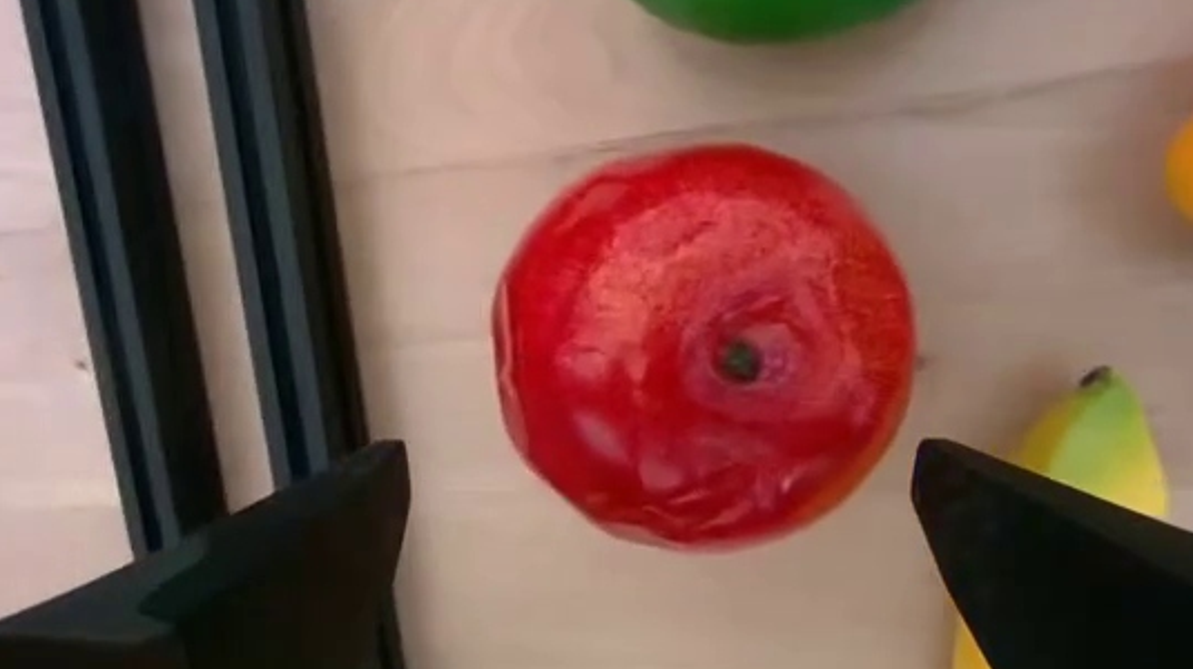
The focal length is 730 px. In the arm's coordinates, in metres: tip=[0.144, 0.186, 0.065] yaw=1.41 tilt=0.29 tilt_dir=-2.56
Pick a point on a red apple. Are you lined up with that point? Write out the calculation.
Red apple: at (703, 313)
Going straight down, the gripper lands at: (660, 473)
Error right in the image ≈ 0.006 m
Error up in the image ≈ 0.025 m
Image right, in the arm's axes = (cos(yaw), sin(yaw)) = (cos(1.41), sin(1.41)) = (0.160, 0.987)
Image up, in the arm's axes = (-sin(yaw), cos(yaw)) = (-0.987, 0.160)
Move = error right * image right + error up * image up = 0.006 * (0.160, 0.987) + 0.025 * (-0.987, 0.160) = (-0.024, 0.010) m
Goal = tip + move = (0.144, 0.186) + (-0.024, 0.010) = (0.120, 0.196) m
Distance to move = sqrt((-0.024)^2 + 0.010^2) = 0.026 m
Lined up (within 0.02 m)? 0.026 >= 0.02, so no
